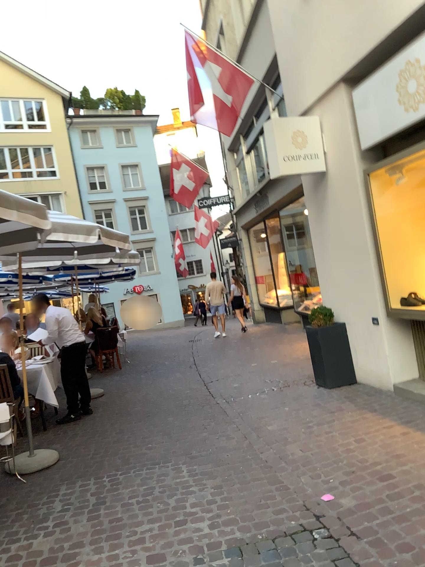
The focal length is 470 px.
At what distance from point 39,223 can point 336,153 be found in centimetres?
350

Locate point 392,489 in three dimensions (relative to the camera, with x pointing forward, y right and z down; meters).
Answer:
(2.86, 1.09, 1.28)

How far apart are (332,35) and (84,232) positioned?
3193mm

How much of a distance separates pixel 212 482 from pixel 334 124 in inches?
146

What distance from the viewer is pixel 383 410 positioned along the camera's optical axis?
14.0 feet

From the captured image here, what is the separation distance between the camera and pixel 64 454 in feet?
14.6

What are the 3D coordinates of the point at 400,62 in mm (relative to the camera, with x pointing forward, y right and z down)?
(3805, 1520, -1729)

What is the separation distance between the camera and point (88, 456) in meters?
4.28

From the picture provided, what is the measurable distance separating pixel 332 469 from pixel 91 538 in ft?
5.35

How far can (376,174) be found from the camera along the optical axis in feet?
15.1

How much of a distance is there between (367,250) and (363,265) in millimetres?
189

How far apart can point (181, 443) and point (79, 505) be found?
1.18m

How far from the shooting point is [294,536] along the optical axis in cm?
256

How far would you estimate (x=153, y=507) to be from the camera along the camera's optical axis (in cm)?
310

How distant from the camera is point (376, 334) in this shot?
4.70 metres

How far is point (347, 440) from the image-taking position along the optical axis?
371 centimetres

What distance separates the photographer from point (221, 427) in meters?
4.54

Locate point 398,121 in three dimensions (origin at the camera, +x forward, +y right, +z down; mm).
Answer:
(3887, 1535, -1276)
